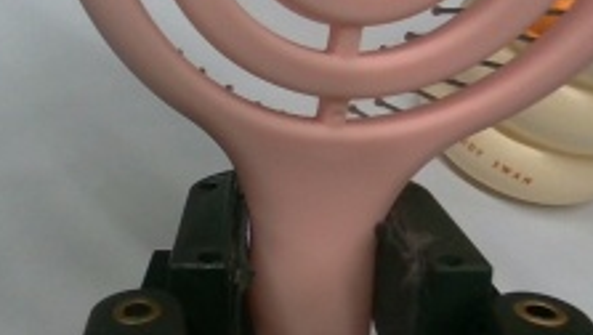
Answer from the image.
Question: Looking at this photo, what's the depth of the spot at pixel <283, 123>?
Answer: 0.08m

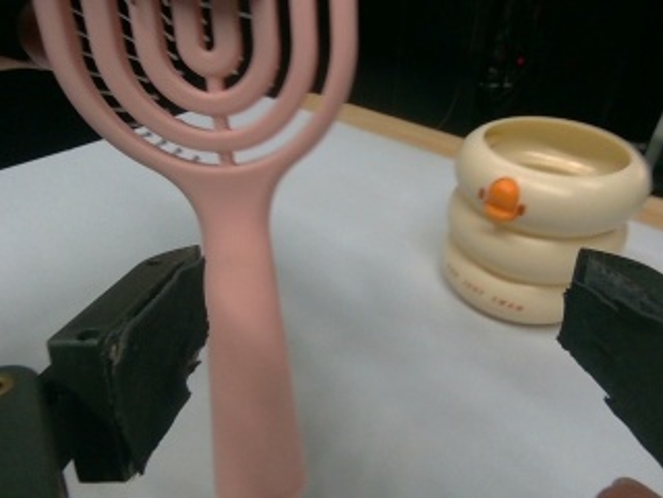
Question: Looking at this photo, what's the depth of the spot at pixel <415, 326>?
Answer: 0.27m

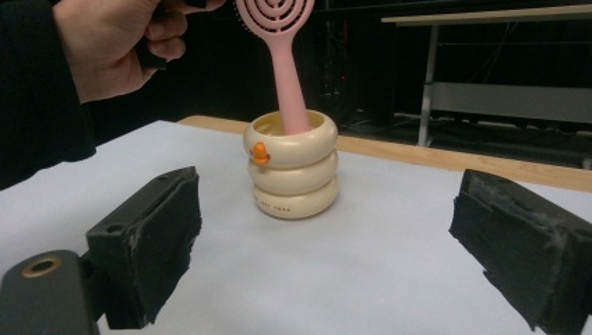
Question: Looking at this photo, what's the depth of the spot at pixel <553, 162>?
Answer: 1.52m

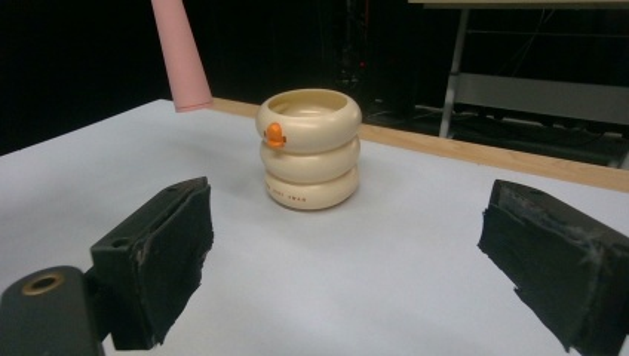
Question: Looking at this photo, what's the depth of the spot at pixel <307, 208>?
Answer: 0.32m

